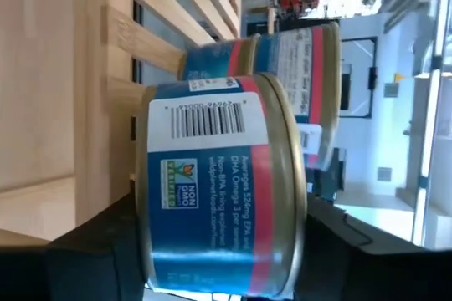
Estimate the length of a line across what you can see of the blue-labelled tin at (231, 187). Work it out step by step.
Actual size ≈ 4.8 cm
Edges: (137, 190), (305, 185)
Size in the image = √((305 - 137)² + (190 - 185)²) = 168 px
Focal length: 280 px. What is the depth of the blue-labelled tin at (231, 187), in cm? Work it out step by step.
Depth = focal length · actual size / size in the image = 280 · 4.8 / 168 = 8.0 cm
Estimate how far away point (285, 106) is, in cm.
8.4
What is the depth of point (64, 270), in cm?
4.2
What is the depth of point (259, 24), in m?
2.732
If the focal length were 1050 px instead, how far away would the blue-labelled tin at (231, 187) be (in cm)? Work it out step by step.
Depth = focal length · actual size / size in the image = 1050 · 4.8 / 168 = 30.0 cm
